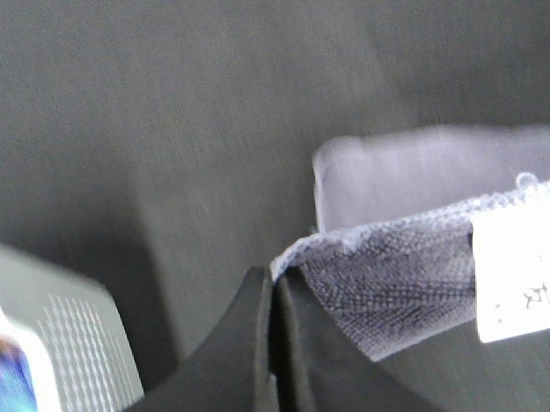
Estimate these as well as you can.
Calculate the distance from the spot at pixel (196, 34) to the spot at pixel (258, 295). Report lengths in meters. Looks like 0.460 meters.
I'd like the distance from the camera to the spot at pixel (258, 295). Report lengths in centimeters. It's about 9.9 centimeters away.
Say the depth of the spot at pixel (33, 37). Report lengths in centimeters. Maybe 51.8 centimeters.
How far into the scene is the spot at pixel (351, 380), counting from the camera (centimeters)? Depth: 6.9 centimeters.
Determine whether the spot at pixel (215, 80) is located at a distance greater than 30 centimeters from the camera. Yes.
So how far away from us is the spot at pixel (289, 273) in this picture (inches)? About 4.4 inches.
